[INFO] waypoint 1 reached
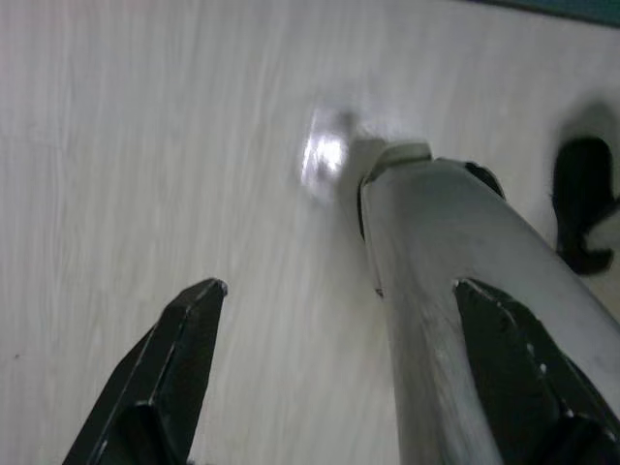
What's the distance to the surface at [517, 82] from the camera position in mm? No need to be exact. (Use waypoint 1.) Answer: about 509 millimetres
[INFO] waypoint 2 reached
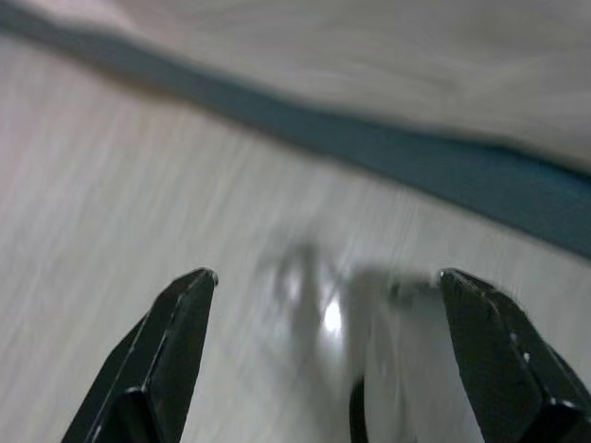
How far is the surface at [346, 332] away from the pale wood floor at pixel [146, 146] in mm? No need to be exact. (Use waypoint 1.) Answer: about 407 millimetres
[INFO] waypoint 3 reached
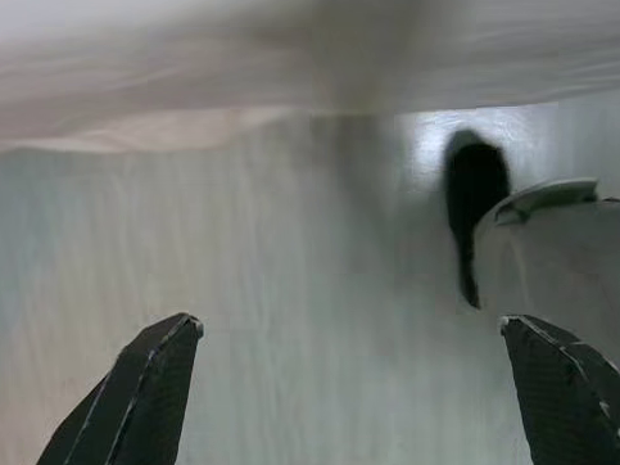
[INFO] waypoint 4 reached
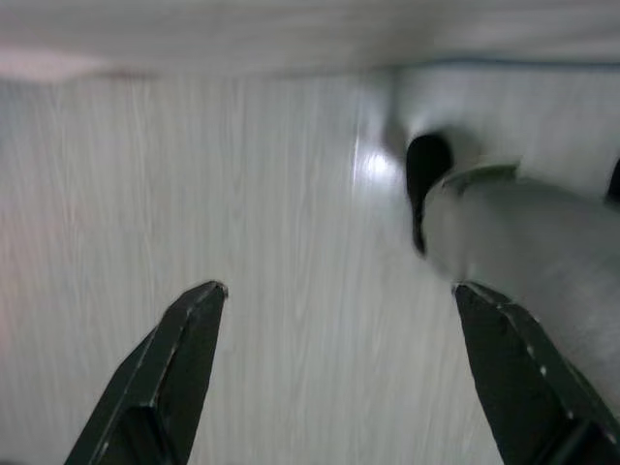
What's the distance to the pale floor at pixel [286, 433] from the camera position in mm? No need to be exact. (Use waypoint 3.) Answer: about 705 millimetres
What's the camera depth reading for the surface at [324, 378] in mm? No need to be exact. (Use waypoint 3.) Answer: about 675 millimetres
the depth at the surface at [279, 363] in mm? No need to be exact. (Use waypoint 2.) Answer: about 479 millimetres
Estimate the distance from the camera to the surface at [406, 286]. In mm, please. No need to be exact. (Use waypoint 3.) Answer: about 627 millimetres
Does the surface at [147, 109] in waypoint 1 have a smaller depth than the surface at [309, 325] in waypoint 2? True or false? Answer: false
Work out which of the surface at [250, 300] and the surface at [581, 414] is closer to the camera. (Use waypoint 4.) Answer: the surface at [581, 414]
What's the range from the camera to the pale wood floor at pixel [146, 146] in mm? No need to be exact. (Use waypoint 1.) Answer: about 583 millimetres
